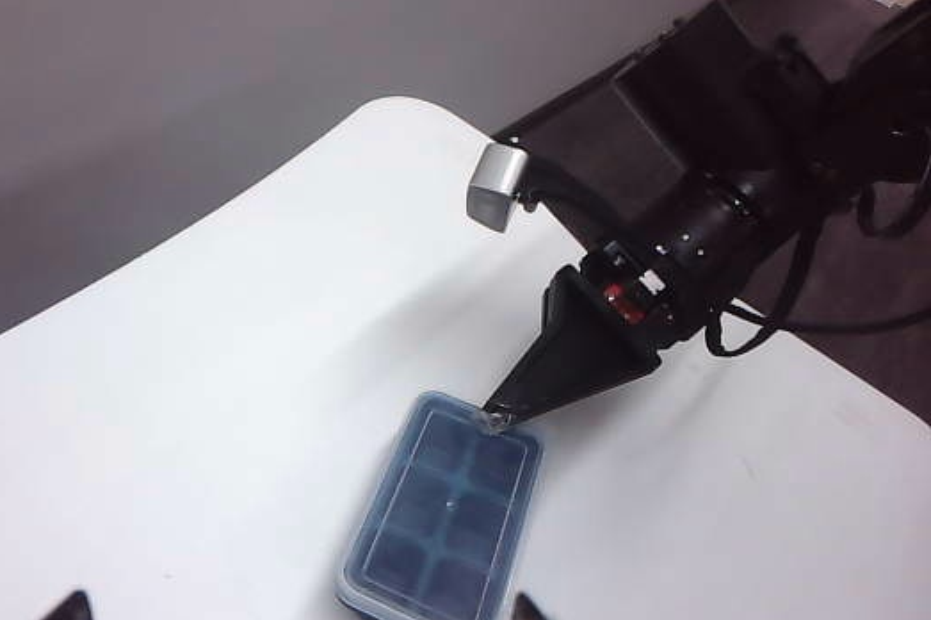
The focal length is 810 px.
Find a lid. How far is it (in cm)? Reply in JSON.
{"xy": [445, 510], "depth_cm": 34.7}
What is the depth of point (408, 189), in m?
0.543
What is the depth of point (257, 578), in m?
0.342
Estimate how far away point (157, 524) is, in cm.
34.9
